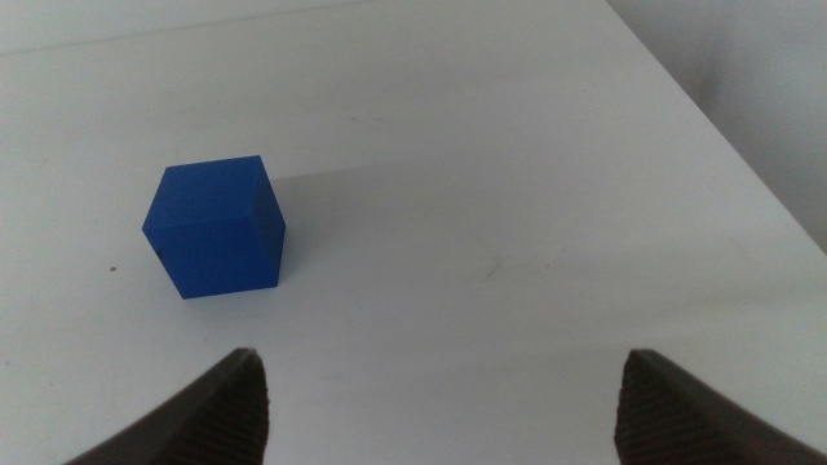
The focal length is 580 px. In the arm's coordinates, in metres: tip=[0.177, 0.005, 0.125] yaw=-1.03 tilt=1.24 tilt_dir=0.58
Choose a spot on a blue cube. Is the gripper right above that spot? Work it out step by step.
Blue cube: at (216, 225)
Where the gripper would land: below the image
Gap right in the image ≈ -0.108 m
Gap up in the image ≈ 0.143 m
Image right, in the arm's axes = (cos(yaw), sin(yaw)) = (cos(-1.03), sin(-1.03)) = (0.515, -0.857)
Image up, in the arm's axes = (-sin(yaw), cos(yaw)) = (0.857, 0.515)
Move = gap right × image right + gap up × image up = -0.108 × (0.515, -0.857) + 0.143 × (0.857, 0.515) = (0.067, 0.166) m
Goal = tip + move = (0.177, 0.005) + (0.067, 0.166) = (0.244, 0.171) m
Distance to move = √(0.067² + 0.166²) = 0.179 m
Lined up (within 0.02 m)? 0.179 ≥ 0.02, so no
